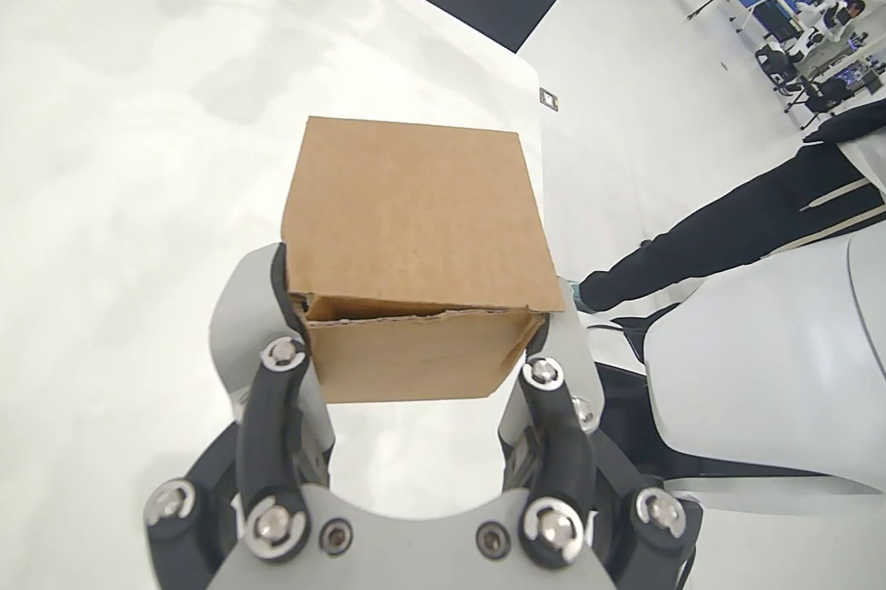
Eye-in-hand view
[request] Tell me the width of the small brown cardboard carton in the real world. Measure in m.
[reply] 0.076
